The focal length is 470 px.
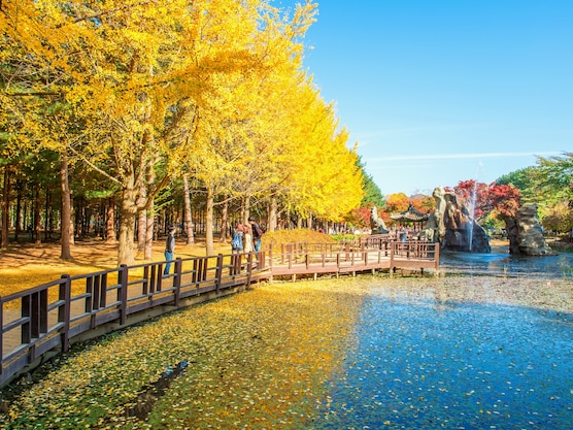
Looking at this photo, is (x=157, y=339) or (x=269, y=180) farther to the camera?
(x=269, y=180)

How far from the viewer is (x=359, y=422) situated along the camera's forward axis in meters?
5.19

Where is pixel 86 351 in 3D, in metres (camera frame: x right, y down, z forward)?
(-3.28, 2.23, 7.74)

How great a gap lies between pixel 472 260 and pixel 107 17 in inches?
1013

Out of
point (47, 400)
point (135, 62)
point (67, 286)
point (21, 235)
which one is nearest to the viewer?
point (47, 400)

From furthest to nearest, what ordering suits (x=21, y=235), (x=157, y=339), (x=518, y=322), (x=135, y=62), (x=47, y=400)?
(x=21, y=235) → (x=135, y=62) → (x=518, y=322) → (x=157, y=339) → (x=47, y=400)

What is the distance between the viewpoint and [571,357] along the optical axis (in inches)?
313

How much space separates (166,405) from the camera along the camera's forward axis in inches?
221

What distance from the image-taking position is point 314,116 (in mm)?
23944

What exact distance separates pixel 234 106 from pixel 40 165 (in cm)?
1397

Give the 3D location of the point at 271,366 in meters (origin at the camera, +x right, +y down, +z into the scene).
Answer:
(-0.23, 2.29, 7.15)

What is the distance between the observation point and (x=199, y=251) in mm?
25360

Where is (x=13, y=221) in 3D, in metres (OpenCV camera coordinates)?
(-38.14, 0.87, 66.32)

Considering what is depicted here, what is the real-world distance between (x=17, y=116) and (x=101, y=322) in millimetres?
6321

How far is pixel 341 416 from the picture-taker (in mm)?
5359

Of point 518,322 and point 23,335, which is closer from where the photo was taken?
point 23,335

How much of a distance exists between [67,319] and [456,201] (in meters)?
36.9

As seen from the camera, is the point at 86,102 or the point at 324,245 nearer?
the point at 86,102

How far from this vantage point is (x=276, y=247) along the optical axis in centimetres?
2422

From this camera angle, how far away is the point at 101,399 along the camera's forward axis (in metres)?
5.73

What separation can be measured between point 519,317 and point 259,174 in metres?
11.6

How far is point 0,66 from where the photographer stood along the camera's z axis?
1110 centimetres

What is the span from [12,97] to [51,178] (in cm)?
1297
